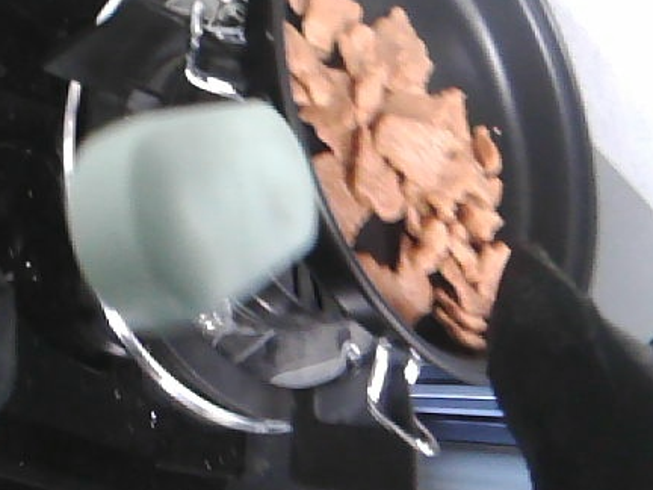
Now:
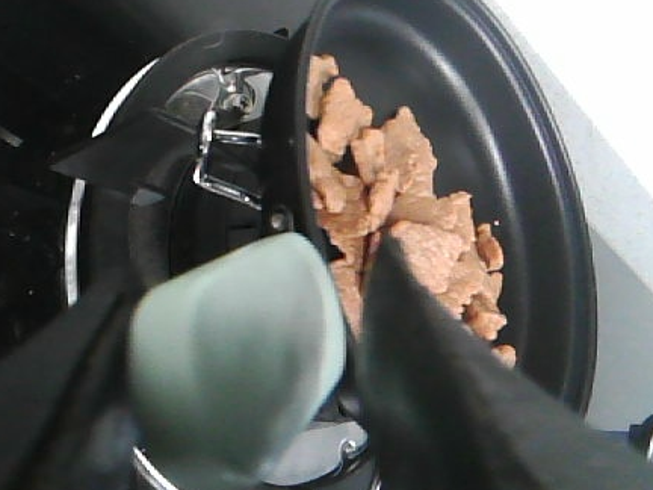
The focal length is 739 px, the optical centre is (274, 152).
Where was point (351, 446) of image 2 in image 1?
[355, 353]
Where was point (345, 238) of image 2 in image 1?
[332, 132]
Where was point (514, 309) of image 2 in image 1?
[513, 214]
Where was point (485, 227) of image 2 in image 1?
[483, 131]
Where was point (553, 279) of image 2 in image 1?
[554, 183]
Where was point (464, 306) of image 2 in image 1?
[458, 204]
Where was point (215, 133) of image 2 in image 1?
[204, 29]
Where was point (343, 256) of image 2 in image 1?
[331, 150]
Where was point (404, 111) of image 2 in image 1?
[397, 11]
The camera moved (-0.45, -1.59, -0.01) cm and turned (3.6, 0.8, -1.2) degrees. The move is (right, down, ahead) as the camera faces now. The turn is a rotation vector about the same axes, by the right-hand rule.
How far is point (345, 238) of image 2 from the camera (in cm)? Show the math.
In image 1: (332, 132)
Lens distortion: small
Corrected for the turn = (332, 132) rotated by (-3.6, -0.8, 1.2) degrees = (322, 180)
Disparity in y = 180 − 238 = -58 px
Pixels from centre = 180 − 152 = 28 px
Depth = (focal length × move down − pixels from centre × move ahead) ÷ disparity = (739 × (-1.59) − 28 × (-0.01)) ÷ (-58) = (-1175.01 − (-0.28)) ÷ (-58) = -1174.73 ÷ (-58) = 20.3 cm
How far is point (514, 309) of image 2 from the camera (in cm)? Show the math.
In image 1: (513, 214)
Lens distortion: small
Corrected for the turn = (513, 214) rotated by (-3.6, -0.8, 1.2) degrees = (502, 266)
Disparity in y = 266 − 309 = -43 px
Pixels from centre = 266 − 152 = 114 px
Depth = (focal length × move down − pixels from centre × move ahead) ÷ disparity = (739 × (-1.59) − 114 × (-0.01)) ÷ (-43) = (-1175.01 − (-1.14)) ÷ (-43) = -1173.87 ÷ (-43) = 27.3 cm
